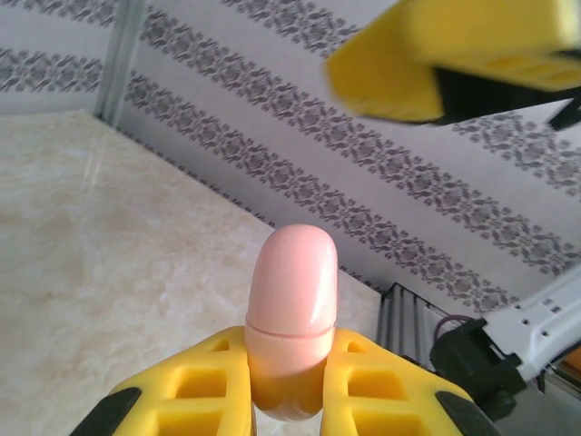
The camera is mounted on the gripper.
Is it more than 100 millimetres from the camera to the spot at <500, 409>? Yes or no?
=> Yes
distance camera the spot at <350, 252>
Report lengths in mm. Tell me briefly.
=> In camera coordinates, the spot at <350, 252> has a depth of 737 millimetres.
From where this photo was taken, how far away is the spot at <445, 343> (mm)? Tell me briefly.
=> The spot at <445, 343> lies at roughly 394 millimetres from the camera.
